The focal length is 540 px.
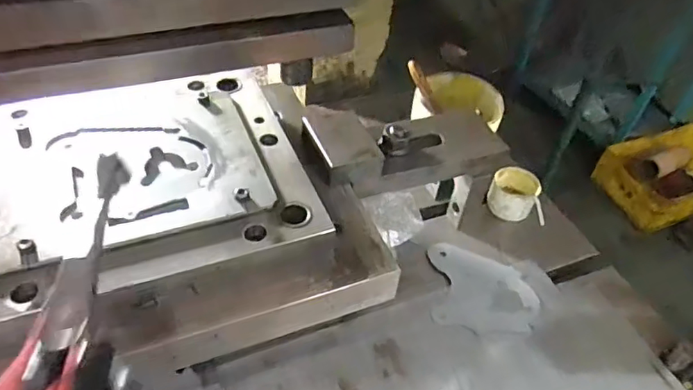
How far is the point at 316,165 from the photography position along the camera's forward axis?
25.22 inches

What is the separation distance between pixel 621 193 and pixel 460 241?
183.6cm

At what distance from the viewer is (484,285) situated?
0.71 meters

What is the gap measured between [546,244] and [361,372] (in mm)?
402

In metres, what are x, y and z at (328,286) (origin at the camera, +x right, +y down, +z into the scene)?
(-0.018, 0.088, 0.522)

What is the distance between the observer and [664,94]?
231.5 centimetres

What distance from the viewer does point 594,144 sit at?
249.9cm

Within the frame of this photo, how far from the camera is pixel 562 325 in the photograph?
67.3 cm

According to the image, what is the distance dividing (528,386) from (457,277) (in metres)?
0.16

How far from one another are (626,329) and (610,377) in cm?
7.1

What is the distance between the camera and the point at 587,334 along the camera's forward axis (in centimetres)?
66.9

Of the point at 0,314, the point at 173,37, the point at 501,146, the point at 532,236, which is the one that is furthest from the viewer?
the point at 532,236

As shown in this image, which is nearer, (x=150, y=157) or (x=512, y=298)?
(x=150, y=157)

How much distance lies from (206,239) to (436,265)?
35.4 centimetres

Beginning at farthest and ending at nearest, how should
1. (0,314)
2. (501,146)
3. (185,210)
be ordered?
(501,146)
(185,210)
(0,314)

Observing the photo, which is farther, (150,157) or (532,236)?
(532,236)

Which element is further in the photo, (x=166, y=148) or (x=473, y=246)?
(x=473, y=246)

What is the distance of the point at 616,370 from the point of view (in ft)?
2.12

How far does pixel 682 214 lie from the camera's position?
213.1 cm

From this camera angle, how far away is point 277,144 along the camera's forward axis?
1.887 ft

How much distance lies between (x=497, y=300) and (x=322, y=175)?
0.28 m

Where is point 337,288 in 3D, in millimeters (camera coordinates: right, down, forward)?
(-8, 89, 520)

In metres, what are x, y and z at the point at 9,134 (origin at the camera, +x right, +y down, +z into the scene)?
(-0.344, -0.062, 0.556)
